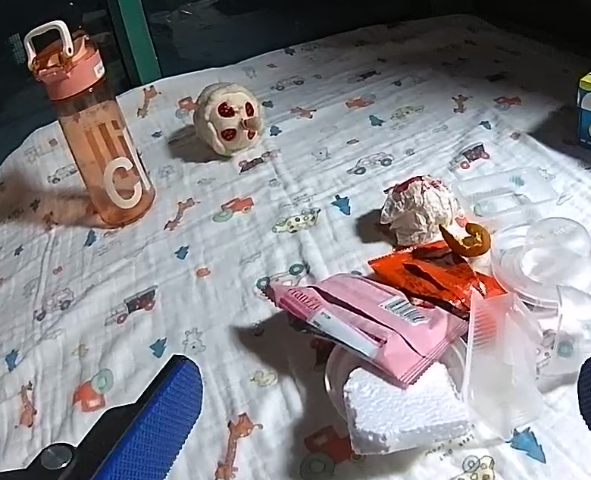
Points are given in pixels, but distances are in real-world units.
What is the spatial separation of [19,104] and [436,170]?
606 millimetres

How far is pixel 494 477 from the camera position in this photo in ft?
0.74

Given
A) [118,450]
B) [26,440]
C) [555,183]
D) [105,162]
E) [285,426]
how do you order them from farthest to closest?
[105,162], [555,183], [26,440], [285,426], [118,450]

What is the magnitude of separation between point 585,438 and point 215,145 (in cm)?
47.7

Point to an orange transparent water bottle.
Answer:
(95,130)

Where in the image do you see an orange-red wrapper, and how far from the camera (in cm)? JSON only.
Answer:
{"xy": [432, 281], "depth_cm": 32.1}

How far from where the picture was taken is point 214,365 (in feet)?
1.12

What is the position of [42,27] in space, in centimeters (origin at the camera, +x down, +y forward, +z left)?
(-18.8, 35.5, 24.4)

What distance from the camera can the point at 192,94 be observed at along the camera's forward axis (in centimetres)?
68.2

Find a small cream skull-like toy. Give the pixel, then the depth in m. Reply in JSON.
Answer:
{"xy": [229, 117], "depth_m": 0.523}

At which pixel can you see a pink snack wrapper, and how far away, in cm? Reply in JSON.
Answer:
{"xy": [373, 327], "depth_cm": 28.1}

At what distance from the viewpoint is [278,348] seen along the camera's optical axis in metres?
0.34

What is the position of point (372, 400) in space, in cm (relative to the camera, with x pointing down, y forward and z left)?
(8.7, 24.0, -3.9)

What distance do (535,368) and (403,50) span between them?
606mm

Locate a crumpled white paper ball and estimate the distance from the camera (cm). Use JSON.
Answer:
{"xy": [422, 209], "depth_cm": 36.7}

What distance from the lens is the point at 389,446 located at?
21.5 centimetres

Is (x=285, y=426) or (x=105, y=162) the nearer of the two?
(x=285, y=426)

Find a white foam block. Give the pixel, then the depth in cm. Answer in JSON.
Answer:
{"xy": [409, 412], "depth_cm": 22.5}

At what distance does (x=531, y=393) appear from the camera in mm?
260

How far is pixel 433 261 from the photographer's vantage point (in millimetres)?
348

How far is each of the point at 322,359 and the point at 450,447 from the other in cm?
11.0

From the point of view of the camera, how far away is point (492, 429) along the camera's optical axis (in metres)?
0.25

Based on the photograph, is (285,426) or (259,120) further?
(259,120)
